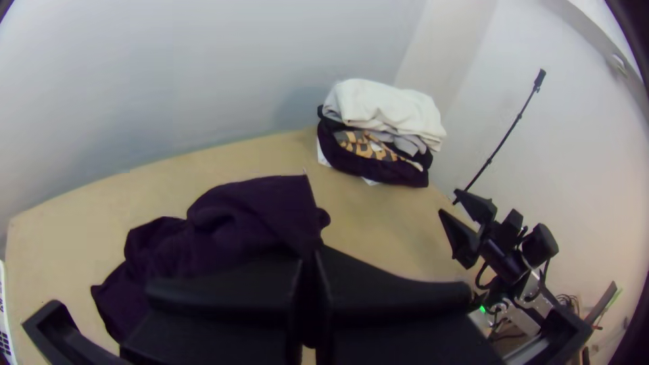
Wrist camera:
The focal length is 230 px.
The spot at (212,150) sits 53.2 cm from the camera.
Of the spot at (379,186) and the spot at (342,215), the camera is closer to the spot at (342,215).
The spot at (460,179) has a depth from the camera of 165.9 cm.
The distance between the camera and the spot at (236,91) comes out to 60.2 cm.
